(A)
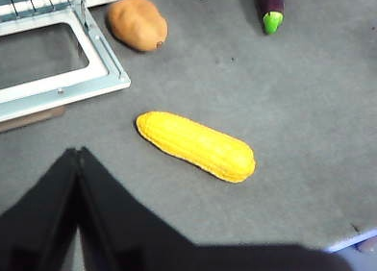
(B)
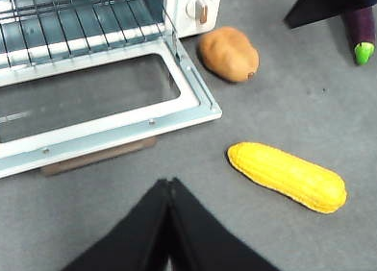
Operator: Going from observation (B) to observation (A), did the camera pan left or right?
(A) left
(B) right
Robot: (B) right
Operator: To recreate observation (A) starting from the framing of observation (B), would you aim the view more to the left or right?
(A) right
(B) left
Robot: (A) right
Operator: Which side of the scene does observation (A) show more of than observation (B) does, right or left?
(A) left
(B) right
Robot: (B) right
